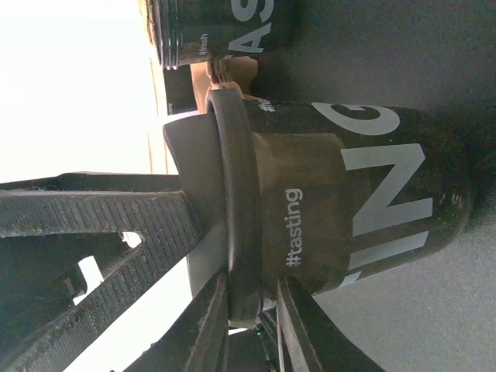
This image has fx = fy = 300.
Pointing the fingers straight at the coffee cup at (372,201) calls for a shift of 3.7 centimetres right and 2.6 centimetres up.
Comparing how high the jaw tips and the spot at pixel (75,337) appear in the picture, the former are higher.
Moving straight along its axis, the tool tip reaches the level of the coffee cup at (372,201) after 1.3 centimetres.
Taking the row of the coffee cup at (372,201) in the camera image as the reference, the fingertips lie below it.
